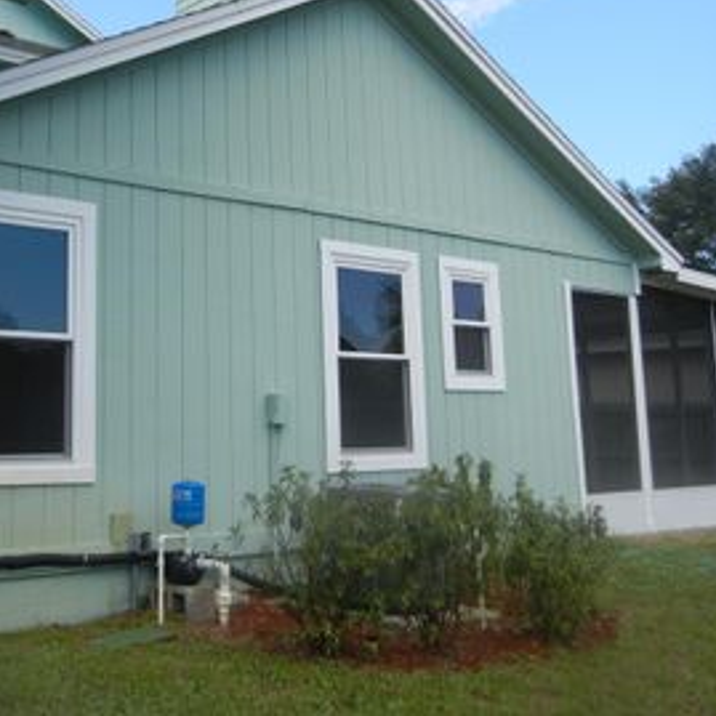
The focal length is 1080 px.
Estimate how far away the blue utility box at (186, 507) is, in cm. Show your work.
Opposite edges: (188, 479), (188, 529)
True size ≈ 35.1 cm
Size in pixels = 529 - 479 = 50 px
Depth = focal length × true size / size in pixels = 1080 × 35.1 / 50 = 758.2 cm
